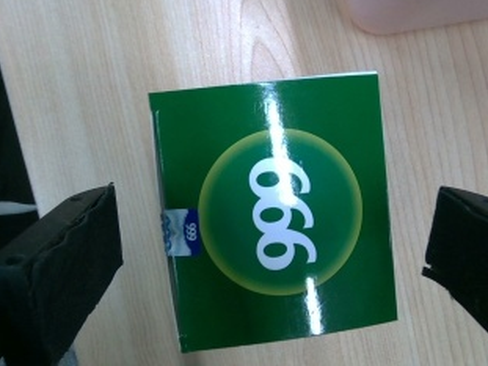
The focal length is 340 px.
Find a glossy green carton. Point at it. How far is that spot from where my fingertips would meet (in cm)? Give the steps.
Where the fingertips would meet: pixel (269, 197), depth ≈ 11.2 cm
Glossy green carton: pixel (269, 145), depth ≈ 10.9 cm
Ahead = object depth − fingertip depth = 10.9 − 11.2 = -0.3 cm
Right of the fingertips ≈ 0.0 cm
Down from the fingertips ≈ -1.7 cm
Straight-line distance = √(ahead² + right² + down²) = √((-0.3)² + 0.0² + (-1.7)²) = 1.7 cm
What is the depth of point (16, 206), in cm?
28.8
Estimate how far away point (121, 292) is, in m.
0.181
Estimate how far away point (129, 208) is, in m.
0.180
